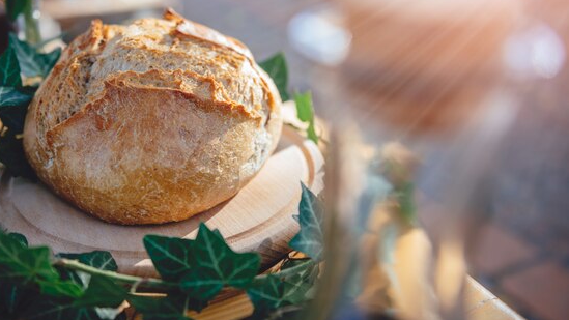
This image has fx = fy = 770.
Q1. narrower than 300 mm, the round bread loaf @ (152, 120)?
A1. Yes

